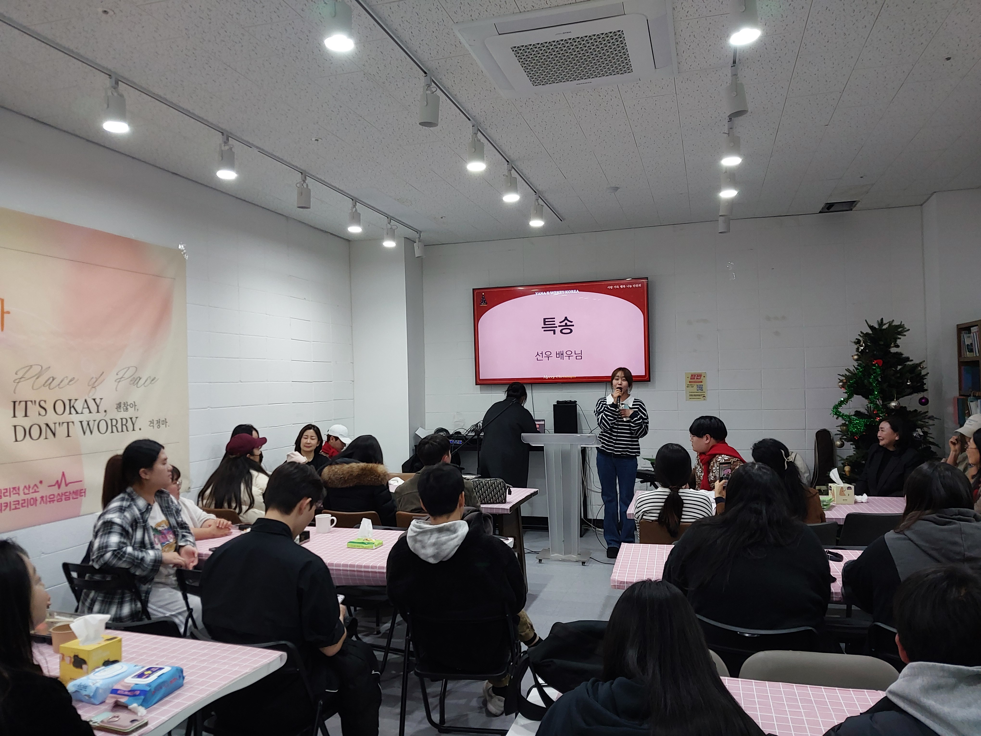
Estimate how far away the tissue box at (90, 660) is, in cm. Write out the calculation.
Edges: (59, 667), (121, 638)
Physical size ≈ 19.8 cm
Size in pixels = sqrt((121 - 59)^2 + (667 - 638)^2) = 68 px
Focal length ≈ 850 px
Distance = focal length * physical size / size in pixels = 850 * 19.8 / 68 = 247.5 cm
